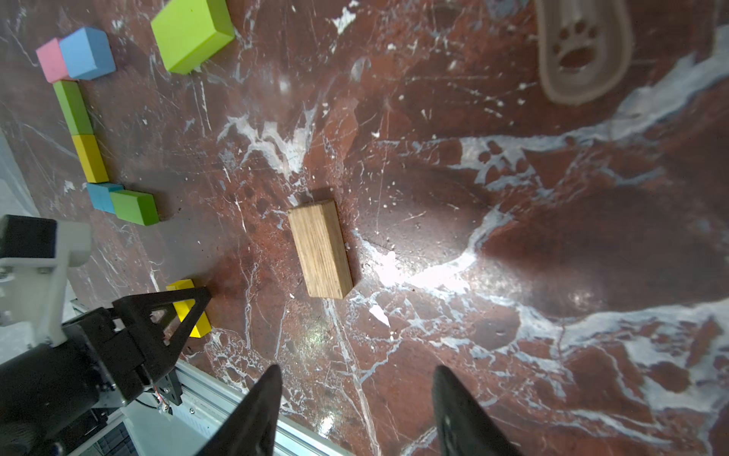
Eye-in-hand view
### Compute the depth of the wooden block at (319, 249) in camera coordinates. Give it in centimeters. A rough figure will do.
16 cm

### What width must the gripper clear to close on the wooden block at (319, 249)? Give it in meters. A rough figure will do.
0.03 m

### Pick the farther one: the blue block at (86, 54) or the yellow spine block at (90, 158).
the yellow spine block

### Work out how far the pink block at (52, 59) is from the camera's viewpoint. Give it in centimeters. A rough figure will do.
26 cm

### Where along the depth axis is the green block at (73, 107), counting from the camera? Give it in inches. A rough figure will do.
11 in

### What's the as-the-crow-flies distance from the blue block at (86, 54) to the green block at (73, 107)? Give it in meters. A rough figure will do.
0.09 m

